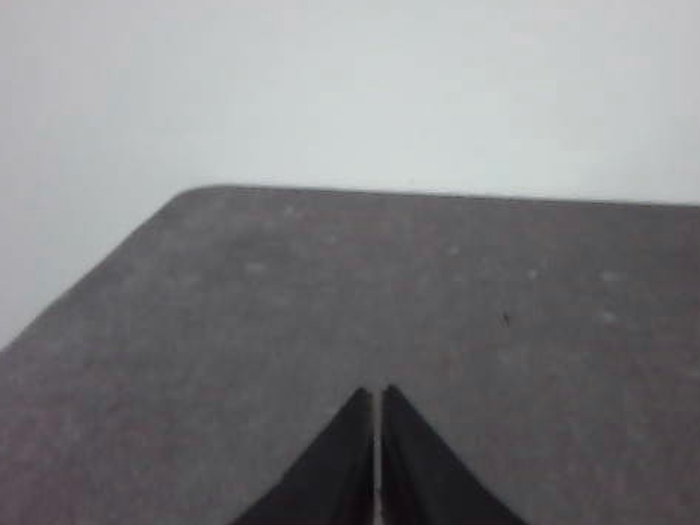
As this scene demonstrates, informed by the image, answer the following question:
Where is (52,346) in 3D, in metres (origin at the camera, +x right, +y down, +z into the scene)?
(-0.201, 0.057, 0.468)

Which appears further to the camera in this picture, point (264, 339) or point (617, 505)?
point (264, 339)

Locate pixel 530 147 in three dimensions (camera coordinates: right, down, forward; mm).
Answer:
(192, -123, 705)

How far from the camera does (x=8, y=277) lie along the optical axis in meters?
0.838

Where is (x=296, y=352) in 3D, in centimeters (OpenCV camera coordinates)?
(-3.6, 6.2, 46.1)

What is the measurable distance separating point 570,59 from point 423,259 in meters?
0.262

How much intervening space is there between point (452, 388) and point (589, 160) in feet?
1.275

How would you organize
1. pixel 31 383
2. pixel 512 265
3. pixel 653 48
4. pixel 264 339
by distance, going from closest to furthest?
pixel 31 383 < pixel 264 339 < pixel 512 265 < pixel 653 48

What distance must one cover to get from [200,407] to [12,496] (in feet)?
0.342

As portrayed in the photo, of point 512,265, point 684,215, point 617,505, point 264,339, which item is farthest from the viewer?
point 684,215

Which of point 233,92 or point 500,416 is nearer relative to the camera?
point 500,416

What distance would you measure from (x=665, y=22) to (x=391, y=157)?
0.982 ft

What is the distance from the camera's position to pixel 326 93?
2.316ft

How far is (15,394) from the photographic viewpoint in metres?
0.421

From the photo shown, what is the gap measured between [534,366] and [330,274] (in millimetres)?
195

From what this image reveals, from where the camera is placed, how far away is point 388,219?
26.87 inches

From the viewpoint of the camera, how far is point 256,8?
0.677 meters

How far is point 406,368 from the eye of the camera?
442 millimetres

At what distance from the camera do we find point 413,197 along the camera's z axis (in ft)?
2.433

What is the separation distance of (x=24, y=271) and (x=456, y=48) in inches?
22.53

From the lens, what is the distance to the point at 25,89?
2.416 ft

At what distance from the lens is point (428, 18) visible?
2.169 ft

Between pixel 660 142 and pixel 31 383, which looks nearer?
pixel 31 383
